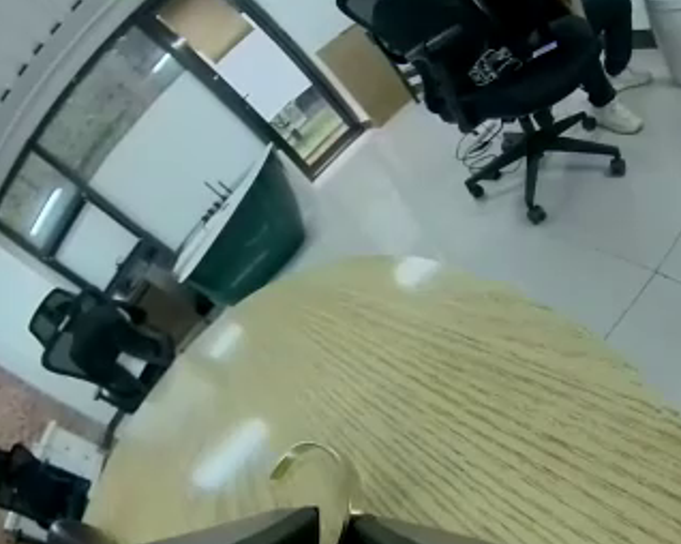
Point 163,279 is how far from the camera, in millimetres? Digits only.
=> 5622
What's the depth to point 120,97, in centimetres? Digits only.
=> 585.9
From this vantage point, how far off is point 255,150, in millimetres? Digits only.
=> 7258
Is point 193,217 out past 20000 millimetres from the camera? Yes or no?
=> No.
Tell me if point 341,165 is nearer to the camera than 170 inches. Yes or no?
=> No.
